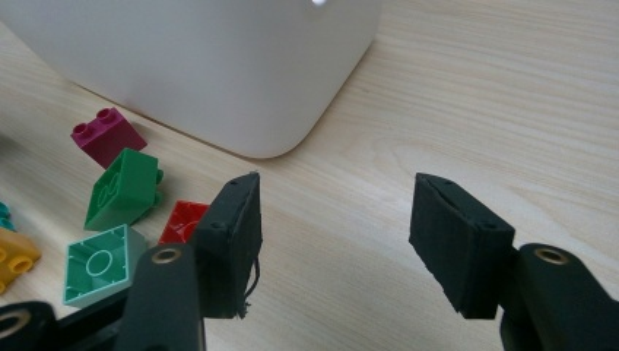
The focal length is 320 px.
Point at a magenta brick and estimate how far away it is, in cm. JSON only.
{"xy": [104, 135], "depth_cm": 19.9}
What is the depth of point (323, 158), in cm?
20.5
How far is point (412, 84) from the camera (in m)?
0.233
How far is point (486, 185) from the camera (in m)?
0.184
